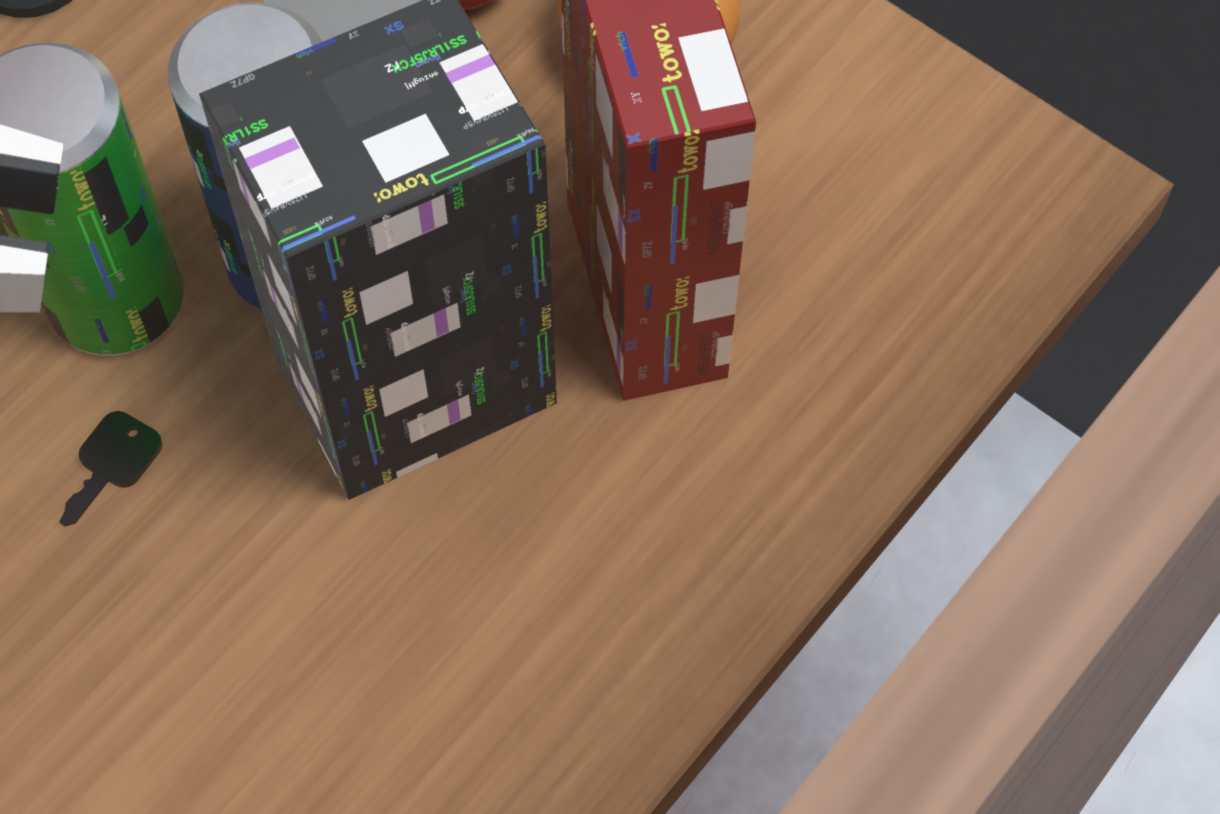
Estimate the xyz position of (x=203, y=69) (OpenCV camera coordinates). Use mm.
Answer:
(-135, -112, 729)

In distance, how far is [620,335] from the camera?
2.577 feet

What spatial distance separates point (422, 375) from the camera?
0.75 metres

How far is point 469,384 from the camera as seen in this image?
0.78 m

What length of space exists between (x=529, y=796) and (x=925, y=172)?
296 mm

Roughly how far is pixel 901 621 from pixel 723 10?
0.91 meters

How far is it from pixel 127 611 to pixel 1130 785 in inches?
40.11

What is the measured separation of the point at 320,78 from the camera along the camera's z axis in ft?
2.21

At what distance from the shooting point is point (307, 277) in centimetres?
66.2

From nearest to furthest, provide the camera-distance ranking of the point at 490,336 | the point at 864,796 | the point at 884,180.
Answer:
the point at 864,796 → the point at 490,336 → the point at 884,180

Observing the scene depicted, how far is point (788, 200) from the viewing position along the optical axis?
2.834 ft

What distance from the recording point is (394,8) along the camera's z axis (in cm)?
81.2

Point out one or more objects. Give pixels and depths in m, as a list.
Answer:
- can (97,204): 0.741 m
- key (112,459): 0.810 m

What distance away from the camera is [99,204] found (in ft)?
2.43

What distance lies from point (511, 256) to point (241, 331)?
0.17 metres

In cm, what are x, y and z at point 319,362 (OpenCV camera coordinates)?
(-9.4, -1.4, 70.9)

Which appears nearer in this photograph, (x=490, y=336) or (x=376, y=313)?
(x=376, y=313)

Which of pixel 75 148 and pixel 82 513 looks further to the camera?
pixel 82 513
